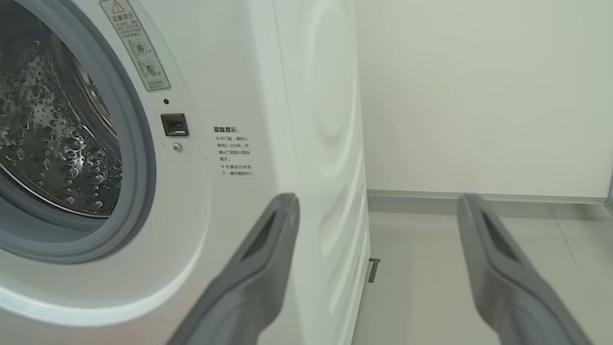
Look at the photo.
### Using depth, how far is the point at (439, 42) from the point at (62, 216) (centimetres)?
75.1 cm

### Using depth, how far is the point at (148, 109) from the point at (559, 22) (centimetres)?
80.1 cm

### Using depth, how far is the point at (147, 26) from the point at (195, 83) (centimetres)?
6.2 cm

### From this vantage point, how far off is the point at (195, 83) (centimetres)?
35.0 cm

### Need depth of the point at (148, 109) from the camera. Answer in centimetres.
39.2 cm

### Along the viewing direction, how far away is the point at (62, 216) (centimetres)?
55.3 cm

